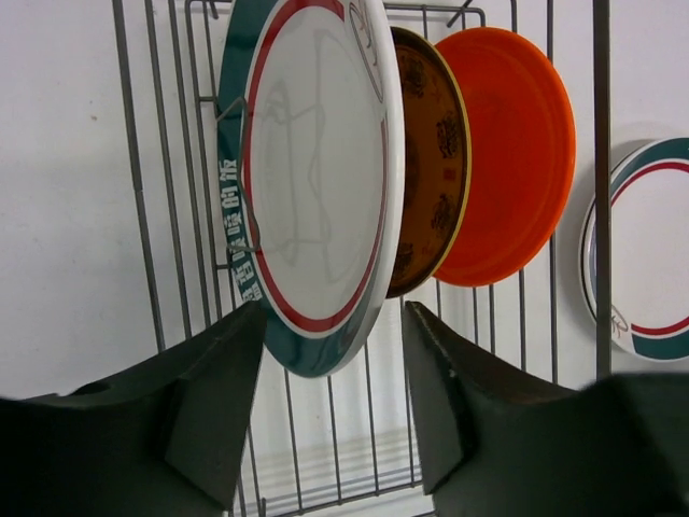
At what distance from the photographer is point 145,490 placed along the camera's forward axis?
0.069 meters

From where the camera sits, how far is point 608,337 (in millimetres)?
361

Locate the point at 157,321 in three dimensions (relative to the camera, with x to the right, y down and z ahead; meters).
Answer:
(-0.131, 0.040, 0.289)

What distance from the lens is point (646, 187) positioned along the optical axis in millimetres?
365

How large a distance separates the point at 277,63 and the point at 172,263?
15.8 centimetres

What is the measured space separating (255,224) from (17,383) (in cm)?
19.5

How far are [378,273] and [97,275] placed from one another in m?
0.227

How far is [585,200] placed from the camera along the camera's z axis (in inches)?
14.40

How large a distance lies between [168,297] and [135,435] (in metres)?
0.246

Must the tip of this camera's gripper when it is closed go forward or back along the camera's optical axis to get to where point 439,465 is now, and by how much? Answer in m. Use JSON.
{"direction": "back", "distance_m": 0.057}

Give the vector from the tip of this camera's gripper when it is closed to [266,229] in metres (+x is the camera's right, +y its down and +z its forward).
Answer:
(-0.038, -0.035, 0.080)

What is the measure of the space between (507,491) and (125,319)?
0.284m

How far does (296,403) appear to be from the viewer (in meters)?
0.320

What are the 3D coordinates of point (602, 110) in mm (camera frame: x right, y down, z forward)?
(220, -133, 359)

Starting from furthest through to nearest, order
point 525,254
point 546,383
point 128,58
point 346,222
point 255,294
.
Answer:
point 128,58
point 255,294
point 525,254
point 346,222
point 546,383

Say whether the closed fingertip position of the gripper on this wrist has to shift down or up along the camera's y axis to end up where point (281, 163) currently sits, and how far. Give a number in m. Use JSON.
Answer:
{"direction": "up", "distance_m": 0.066}

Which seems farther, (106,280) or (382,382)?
(382,382)

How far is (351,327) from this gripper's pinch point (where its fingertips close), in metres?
0.010

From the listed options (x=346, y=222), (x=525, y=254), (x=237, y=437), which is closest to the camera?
(x=237, y=437)

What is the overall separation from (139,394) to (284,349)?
14.1 cm

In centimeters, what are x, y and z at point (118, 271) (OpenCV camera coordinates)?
(-15.4, 0.5, 28.1)

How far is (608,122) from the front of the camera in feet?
1.177

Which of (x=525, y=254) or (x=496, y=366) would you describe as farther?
(x=525, y=254)

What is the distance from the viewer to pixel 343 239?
0.533ft

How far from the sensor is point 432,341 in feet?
0.337

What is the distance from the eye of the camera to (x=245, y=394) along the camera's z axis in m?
0.125

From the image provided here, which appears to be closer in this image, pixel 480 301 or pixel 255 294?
pixel 255 294
